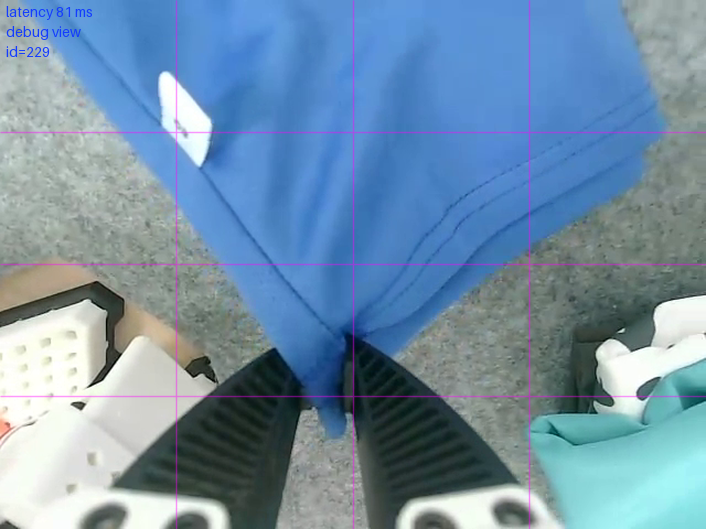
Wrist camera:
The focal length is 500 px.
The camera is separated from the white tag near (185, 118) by 0.141 m.
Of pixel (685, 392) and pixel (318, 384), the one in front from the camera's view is pixel (318, 384).
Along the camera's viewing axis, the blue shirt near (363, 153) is 0.152 m out.
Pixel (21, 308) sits 0.205 m from the camera.
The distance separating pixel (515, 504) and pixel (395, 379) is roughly 0.043 m.
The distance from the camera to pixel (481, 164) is 0.162 m.
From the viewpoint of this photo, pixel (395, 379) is 0.114 m away.
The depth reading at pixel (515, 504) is 0.075 m.
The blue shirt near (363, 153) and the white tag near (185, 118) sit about 0.052 m from each other.
